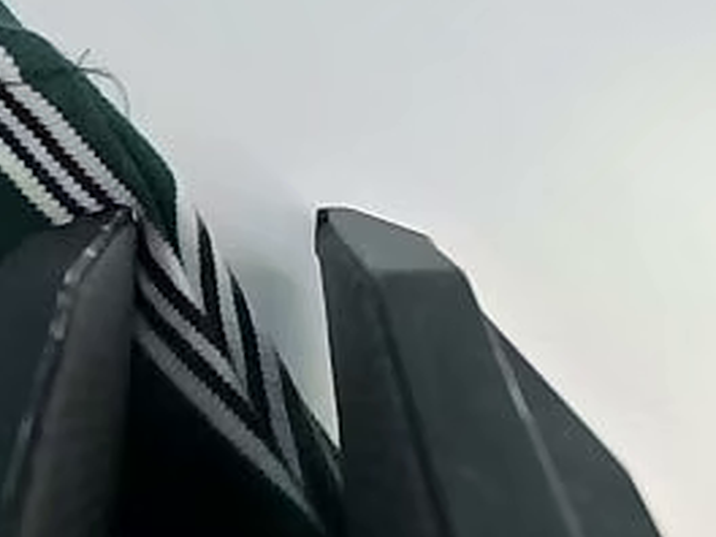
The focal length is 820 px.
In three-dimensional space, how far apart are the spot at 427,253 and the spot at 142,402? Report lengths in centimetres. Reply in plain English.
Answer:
Going straight from the spot at 427,253 to the spot at 142,402 covers 3.5 centimetres.
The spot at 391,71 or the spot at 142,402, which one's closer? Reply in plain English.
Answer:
Out of the spot at 142,402 and the spot at 391,71, closest to the camera is the spot at 142,402.
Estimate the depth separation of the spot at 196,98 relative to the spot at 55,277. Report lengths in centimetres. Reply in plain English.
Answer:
Measured from the camera, the spot at 196,98 sits behind the spot at 55,277 by 4.3 centimetres.
